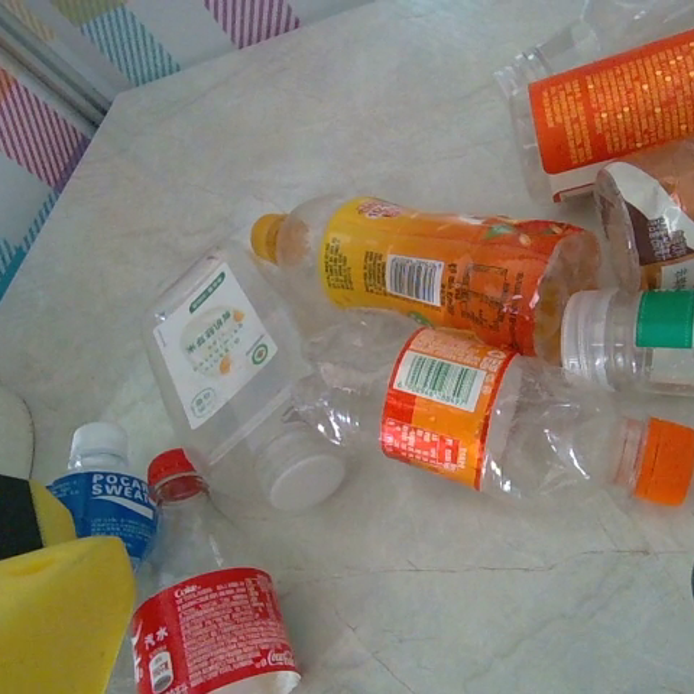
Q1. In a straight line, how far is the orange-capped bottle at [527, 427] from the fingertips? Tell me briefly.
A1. 121 mm in a straight line.

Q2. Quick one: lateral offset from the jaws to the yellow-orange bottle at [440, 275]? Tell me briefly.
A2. 13 mm to the right, more or less.

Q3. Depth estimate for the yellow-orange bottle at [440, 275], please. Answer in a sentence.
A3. The depth is 243 mm.

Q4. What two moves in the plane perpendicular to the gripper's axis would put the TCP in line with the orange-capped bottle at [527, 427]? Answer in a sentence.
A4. Move 42 mm to the right and 43 mm down.

